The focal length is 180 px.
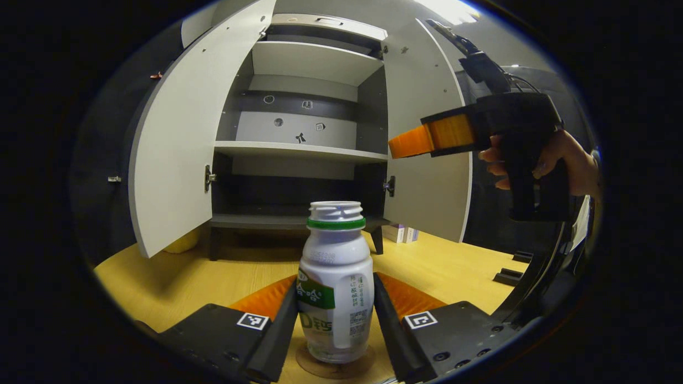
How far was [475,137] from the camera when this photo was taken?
0.413 ft

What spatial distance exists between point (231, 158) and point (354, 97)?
0.588m

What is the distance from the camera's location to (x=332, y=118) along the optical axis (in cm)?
66.9

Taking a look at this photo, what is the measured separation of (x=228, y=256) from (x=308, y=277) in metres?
0.442

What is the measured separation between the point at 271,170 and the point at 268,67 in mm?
498

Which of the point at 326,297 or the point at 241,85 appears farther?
the point at 241,85

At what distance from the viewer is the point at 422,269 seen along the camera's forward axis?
1.399 ft

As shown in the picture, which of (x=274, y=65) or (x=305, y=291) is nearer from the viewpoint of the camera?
(x=305, y=291)

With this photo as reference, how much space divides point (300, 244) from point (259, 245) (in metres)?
0.137

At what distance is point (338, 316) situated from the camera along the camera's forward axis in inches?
3.48

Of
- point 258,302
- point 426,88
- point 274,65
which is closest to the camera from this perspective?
point 258,302

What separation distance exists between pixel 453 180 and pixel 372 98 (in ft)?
1.571

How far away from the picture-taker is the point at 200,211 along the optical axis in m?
0.265

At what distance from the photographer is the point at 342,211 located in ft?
0.323

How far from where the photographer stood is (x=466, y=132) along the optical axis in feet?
0.430

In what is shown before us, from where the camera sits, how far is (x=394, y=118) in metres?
0.440

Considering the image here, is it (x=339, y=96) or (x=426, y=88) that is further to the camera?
(x=339, y=96)

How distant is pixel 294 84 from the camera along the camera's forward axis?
60.0 cm

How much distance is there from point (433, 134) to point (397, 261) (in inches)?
17.93

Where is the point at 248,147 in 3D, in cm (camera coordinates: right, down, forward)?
(-20.4, -11.3, 34.2)

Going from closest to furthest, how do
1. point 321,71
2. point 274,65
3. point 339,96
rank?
point 274,65
point 321,71
point 339,96

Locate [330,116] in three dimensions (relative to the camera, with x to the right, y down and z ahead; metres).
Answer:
(-0.042, -0.354, 0.666)

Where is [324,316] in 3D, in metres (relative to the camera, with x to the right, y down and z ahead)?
(-0.011, 0.093, 0.089)
